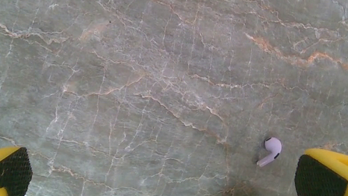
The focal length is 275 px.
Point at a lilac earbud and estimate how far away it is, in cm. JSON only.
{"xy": [270, 150], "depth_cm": 28.2}
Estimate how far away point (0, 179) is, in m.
0.079
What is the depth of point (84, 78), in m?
0.201
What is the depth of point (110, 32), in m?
0.207
